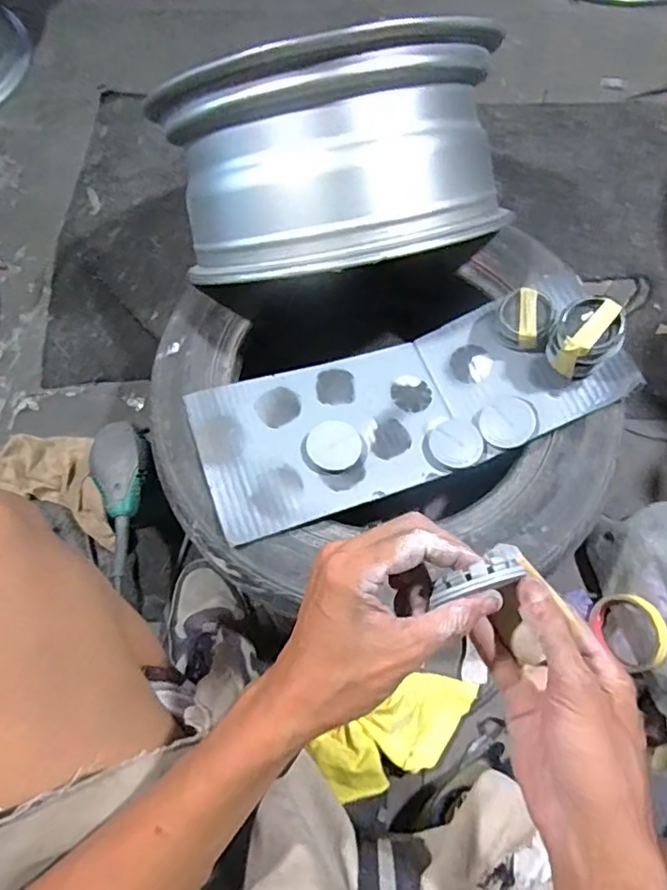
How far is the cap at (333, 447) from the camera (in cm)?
61.6
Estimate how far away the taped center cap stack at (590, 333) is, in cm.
59.0
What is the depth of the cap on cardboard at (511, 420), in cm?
62.4
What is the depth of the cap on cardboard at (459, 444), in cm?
62.4
